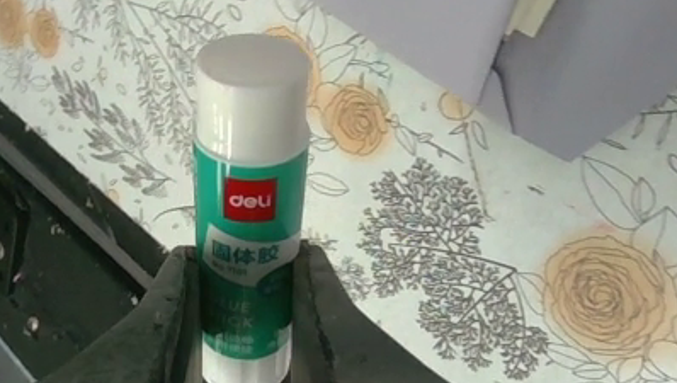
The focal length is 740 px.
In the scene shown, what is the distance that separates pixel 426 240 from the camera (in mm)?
276

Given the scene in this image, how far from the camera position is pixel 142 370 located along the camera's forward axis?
8.2cm

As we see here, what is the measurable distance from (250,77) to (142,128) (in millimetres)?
269

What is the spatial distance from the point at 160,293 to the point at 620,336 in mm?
175

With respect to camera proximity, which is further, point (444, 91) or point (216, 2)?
point (216, 2)

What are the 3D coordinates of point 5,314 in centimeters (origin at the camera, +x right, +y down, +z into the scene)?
(-22.5, 8.3, 47.7)

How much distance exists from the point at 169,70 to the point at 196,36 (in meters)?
0.025

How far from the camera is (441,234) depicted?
27.2 centimetres

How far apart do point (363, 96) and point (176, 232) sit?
0.438ft

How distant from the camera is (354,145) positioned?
287 millimetres

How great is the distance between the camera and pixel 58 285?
43.1cm

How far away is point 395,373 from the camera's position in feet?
0.277

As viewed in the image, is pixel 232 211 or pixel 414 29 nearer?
pixel 232 211

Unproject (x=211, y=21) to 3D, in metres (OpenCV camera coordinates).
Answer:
(-0.056, -0.075, 0.319)

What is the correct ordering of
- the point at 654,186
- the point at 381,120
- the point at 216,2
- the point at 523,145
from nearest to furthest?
the point at 654,186, the point at 523,145, the point at 381,120, the point at 216,2

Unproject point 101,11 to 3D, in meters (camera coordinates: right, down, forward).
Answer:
(-0.122, -0.093, 0.364)

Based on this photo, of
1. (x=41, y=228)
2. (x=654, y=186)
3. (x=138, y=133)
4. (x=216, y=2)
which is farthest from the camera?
(x=41, y=228)

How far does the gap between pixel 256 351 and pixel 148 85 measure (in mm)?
243

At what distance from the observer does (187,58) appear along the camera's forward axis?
333 millimetres

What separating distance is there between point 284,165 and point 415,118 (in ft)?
0.520

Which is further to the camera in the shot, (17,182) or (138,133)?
(17,182)

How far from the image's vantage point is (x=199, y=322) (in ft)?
0.329

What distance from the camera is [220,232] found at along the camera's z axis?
0.406ft
